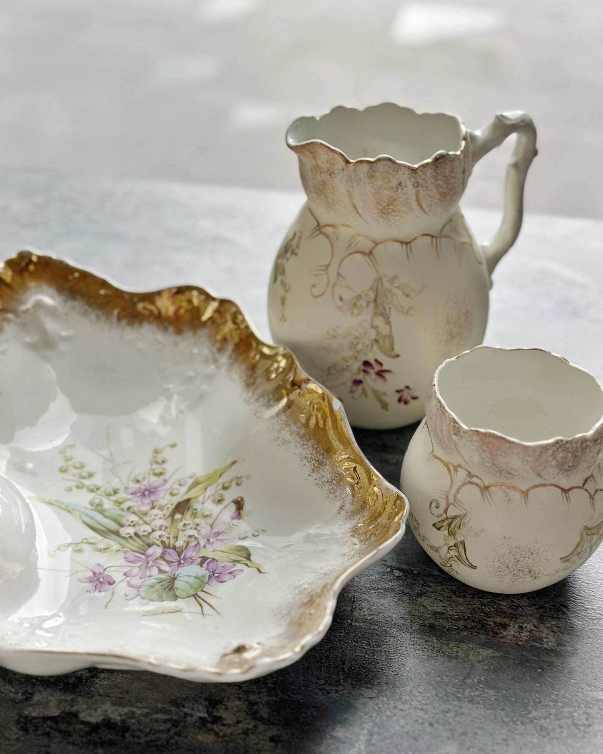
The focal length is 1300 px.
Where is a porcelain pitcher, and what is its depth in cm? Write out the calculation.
Pixel: (388, 253)
Endpoints: (350, 420), (424, 114)
Size in pixels = sqrt((424 - 350)**2 + (420 - 114)**2) = 315 px
Physical size ~ 12.0 cm
Distance from the camera = focal length * physical size / size in pixels = 1300 * 12.0 / 315 = 49.5 cm
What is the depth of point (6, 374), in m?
0.521
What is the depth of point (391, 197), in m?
0.472
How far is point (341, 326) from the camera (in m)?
0.495
